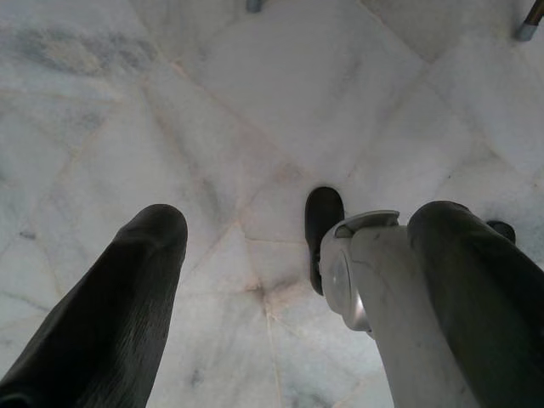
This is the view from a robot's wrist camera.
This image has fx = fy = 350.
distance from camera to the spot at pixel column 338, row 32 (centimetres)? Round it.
58
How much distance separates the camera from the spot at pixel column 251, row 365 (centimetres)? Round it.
62
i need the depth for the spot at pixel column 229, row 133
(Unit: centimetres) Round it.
59
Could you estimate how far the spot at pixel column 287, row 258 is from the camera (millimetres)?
604
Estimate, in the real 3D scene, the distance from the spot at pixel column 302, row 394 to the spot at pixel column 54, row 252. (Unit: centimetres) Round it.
52
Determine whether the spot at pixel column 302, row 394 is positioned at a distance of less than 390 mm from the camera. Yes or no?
no
